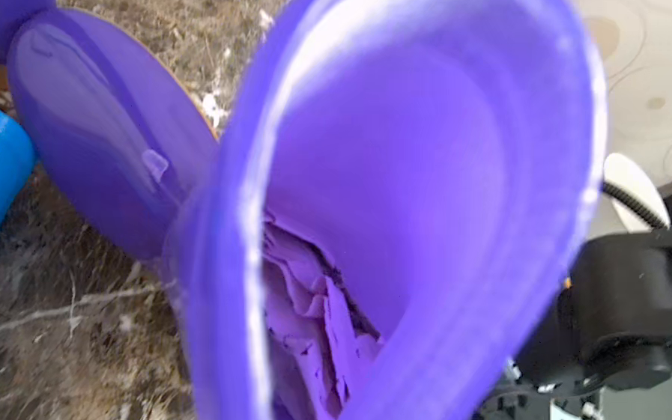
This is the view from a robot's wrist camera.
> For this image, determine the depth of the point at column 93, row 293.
Approximately 0.275 meters
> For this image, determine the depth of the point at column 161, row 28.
Approximately 0.373 meters
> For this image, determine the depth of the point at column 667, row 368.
Approximately 0.317 meters
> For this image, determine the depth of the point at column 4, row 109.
Approximately 0.286 meters
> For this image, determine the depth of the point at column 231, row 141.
Approximately 0.055 meters
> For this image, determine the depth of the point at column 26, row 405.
Approximately 0.239 meters
